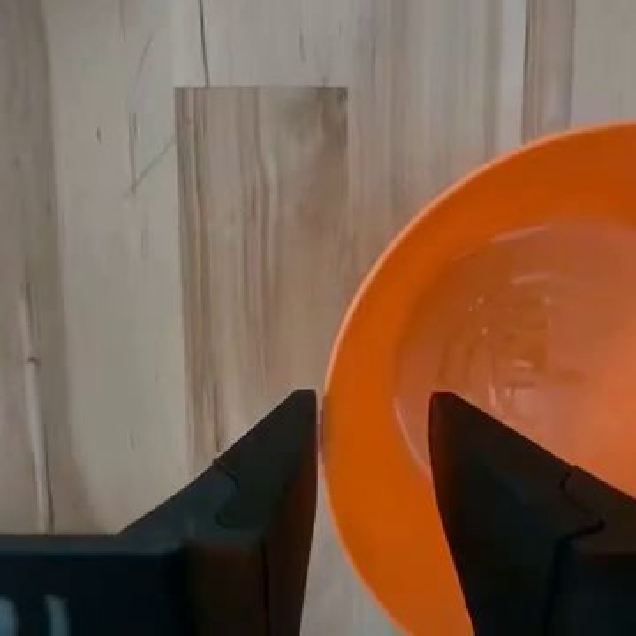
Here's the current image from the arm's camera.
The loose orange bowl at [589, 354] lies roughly 69 mm from the fingertips.
